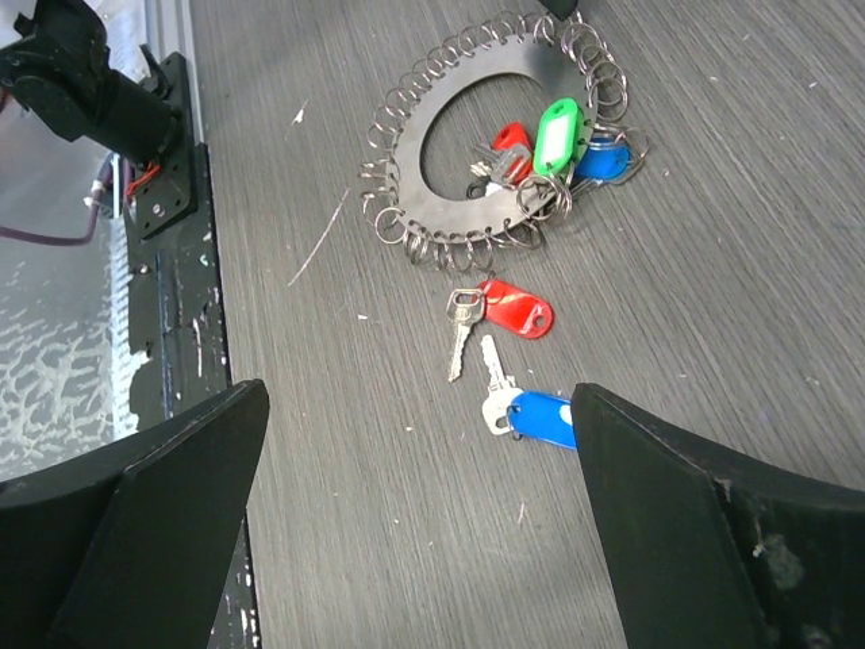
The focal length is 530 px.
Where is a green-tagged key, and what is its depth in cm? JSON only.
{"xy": [557, 134], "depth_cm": 27.6}
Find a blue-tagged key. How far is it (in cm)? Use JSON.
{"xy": [544, 415], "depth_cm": 25.7}
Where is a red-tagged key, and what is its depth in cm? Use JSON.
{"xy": [518, 311], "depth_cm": 28.0}
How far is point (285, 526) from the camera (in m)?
0.321
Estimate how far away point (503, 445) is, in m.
0.269
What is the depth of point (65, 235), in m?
0.550
